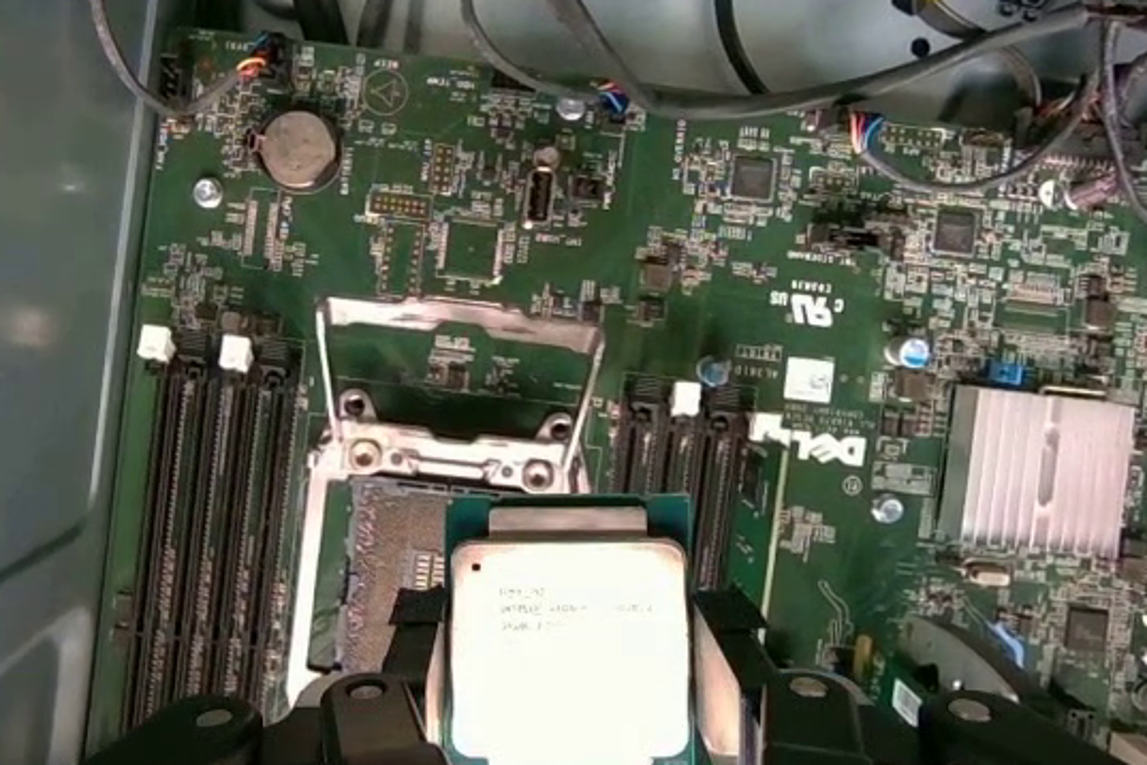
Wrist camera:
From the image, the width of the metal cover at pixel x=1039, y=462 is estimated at 5 cm.
